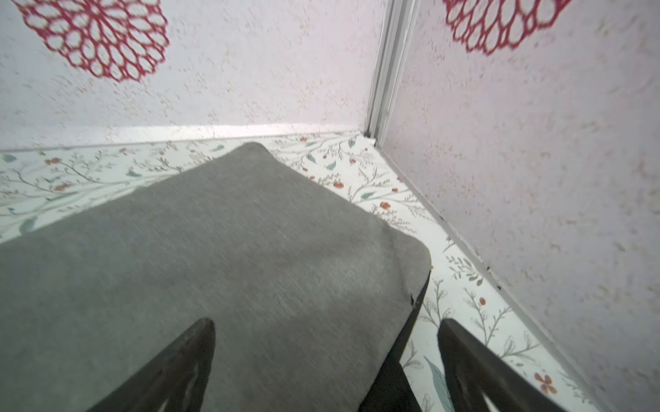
Query: Relative to the gripper, where exactly is the grey fabric at (299, 344): left/right, above/below, ahead/behind?
A: right by 2.3 cm, down by 9.0 cm and forward by 5.7 cm
B: right by 2.3 cm, up by 9.0 cm and forward by 5.7 cm
C: left by 2.3 cm, up by 9.0 cm and forward by 5.7 cm
D: left by 2.3 cm, down by 9.0 cm and forward by 5.7 cm
Result: D
